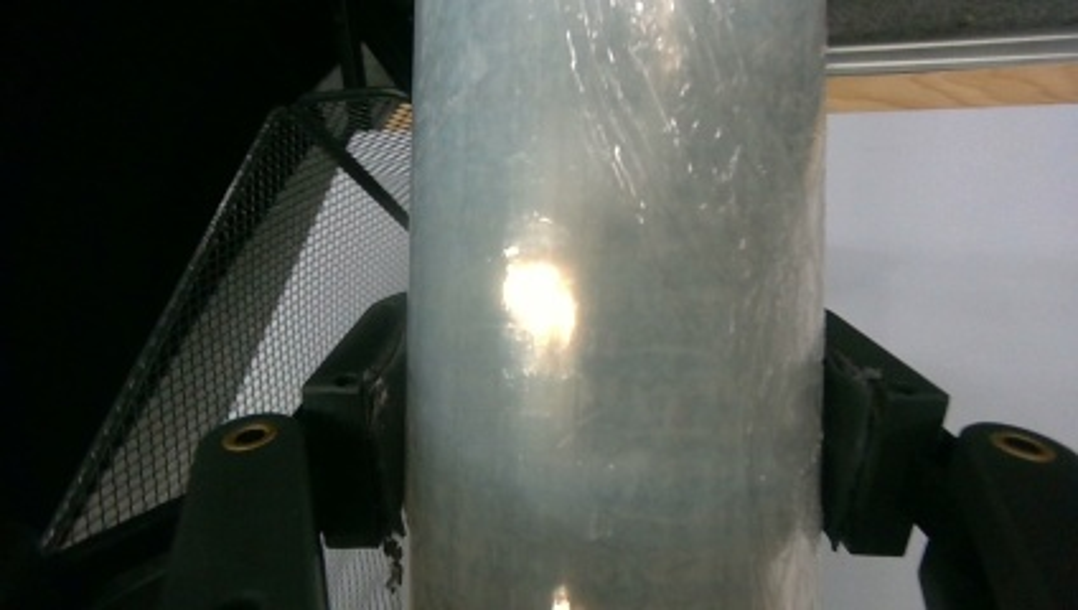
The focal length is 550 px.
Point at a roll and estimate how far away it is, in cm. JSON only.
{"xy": [616, 316], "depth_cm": 6.4}
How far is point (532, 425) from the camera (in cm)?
6.5
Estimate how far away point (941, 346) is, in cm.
23.3
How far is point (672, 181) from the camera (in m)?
0.064
